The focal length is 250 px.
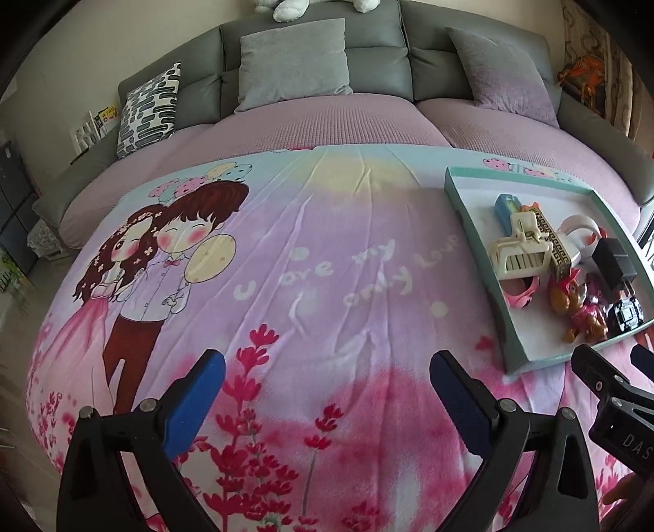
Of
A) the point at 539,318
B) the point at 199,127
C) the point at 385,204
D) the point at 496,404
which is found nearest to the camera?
the point at 496,404

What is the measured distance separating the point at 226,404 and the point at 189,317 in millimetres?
91

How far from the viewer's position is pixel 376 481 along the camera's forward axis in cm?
11.2

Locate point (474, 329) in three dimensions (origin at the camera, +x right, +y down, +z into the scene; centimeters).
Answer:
(11.3, 3.6, 16.4)

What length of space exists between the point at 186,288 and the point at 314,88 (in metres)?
0.758

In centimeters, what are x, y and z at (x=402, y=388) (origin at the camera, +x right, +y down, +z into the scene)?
(5.0, 7.0, 14.9)

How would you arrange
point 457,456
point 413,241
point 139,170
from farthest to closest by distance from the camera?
1. point 139,170
2. point 413,241
3. point 457,456

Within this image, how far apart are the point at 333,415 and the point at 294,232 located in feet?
0.578

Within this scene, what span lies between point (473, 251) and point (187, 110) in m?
1.193

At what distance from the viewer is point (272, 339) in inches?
7.20

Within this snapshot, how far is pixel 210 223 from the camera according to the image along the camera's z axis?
280 millimetres

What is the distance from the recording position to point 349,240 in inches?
9.33

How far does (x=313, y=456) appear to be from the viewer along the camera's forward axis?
0.418 feet

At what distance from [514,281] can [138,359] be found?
1.143ft

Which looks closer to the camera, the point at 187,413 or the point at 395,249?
the point at 187,413

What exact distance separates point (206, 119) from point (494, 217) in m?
1.133

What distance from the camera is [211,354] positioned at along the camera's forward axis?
100 mm

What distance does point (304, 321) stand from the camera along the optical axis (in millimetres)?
190

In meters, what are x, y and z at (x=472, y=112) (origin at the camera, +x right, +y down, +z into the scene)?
(0.420, -0.483, 0.505)

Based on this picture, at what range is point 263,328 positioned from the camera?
0.622ft

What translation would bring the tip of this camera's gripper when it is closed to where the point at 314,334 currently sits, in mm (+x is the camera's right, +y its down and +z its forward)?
(-8, 4, 52)

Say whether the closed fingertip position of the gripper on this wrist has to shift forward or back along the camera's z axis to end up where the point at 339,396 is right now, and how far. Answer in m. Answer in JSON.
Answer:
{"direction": "forward", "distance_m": 0.022}

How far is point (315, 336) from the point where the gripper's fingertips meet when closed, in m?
0.052

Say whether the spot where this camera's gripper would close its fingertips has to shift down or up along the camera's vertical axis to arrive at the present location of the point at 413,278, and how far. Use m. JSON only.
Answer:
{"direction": "up", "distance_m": 0.038}

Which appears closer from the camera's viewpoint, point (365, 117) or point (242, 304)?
point (242, 304)

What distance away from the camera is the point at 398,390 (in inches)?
5.85

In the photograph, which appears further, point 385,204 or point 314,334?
point 385,204
